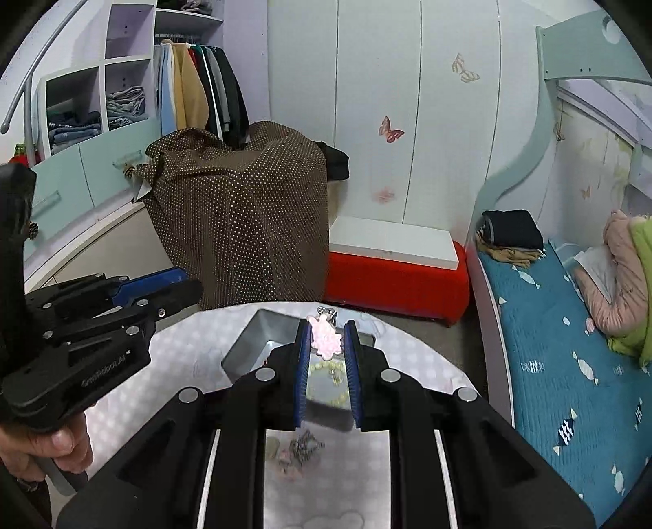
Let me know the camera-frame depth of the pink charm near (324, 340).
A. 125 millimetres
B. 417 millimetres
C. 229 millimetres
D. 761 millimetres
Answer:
A
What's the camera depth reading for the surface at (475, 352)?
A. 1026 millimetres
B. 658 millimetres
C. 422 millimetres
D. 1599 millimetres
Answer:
A
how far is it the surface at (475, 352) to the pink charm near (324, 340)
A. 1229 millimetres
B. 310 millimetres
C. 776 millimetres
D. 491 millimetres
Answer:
A
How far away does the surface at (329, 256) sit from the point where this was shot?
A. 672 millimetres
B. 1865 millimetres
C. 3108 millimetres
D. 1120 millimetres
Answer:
D
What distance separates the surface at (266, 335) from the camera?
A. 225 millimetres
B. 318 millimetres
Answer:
B
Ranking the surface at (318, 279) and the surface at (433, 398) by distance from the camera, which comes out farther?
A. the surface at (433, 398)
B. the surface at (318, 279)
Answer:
B
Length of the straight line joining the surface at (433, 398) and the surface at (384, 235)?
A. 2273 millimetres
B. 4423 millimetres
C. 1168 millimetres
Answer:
C
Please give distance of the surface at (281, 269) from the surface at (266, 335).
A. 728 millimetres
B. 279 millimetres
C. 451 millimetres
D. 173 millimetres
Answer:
C
